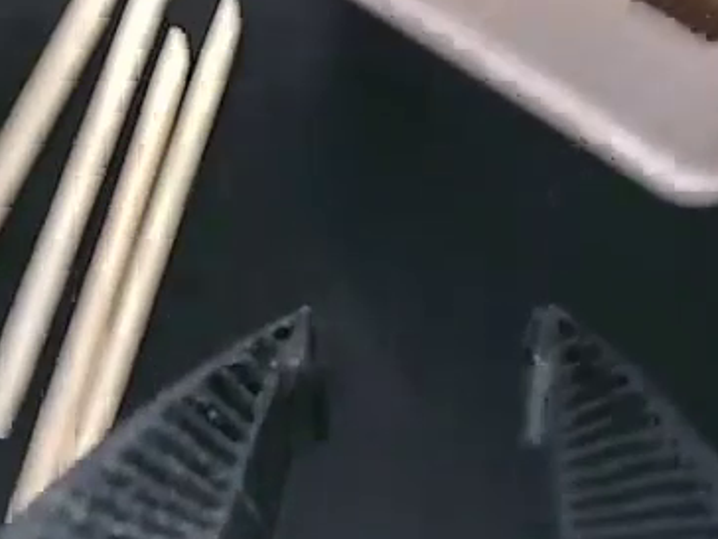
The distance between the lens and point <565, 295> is 226 mm.
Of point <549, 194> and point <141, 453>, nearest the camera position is point <141, 453>.
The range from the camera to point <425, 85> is 238 mm.
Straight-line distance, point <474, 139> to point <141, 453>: 154 mm.
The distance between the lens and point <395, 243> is 228 mm.
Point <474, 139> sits 235 mm from the camera.
